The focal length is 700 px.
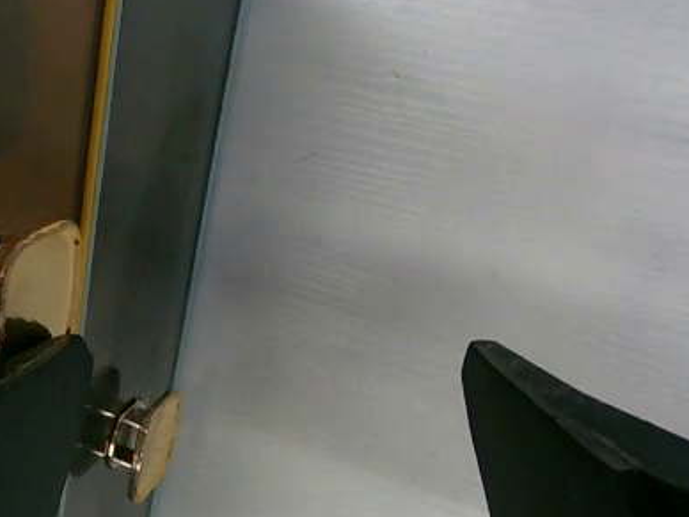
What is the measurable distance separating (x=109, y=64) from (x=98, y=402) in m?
0.103

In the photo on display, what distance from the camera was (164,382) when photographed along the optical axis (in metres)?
0.261

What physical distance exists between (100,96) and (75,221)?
1.16 inches

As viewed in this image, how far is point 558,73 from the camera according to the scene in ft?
0.686

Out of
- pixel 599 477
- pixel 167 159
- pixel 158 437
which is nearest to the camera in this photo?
pixel 599 477

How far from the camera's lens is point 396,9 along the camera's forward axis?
213 millimetres

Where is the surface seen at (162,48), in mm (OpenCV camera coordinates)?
(-48, -55, 180)

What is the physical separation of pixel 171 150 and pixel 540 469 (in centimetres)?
14.2

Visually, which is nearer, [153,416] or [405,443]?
[153,416]

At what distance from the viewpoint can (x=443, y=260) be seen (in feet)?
0.767

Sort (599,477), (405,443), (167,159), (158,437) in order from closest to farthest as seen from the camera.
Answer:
(599,477), (167,159), (158,437), (405,443)

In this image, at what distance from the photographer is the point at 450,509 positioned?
26.3cm

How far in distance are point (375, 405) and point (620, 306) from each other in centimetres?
9.1

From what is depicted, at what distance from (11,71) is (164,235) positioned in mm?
98

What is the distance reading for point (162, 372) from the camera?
0.255 metres

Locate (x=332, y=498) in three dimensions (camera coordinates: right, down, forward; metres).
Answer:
(-0.005, 0.095, 0.273)

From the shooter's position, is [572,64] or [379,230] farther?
[379,230]

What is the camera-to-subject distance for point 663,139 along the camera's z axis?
208mm

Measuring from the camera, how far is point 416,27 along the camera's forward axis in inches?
8.40

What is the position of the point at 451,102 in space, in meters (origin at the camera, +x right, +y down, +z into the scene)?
(0.033, -0.048, 0.218)

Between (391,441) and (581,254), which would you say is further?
(391,441)

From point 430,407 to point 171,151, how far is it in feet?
0.419

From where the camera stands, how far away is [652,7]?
0.652 feet
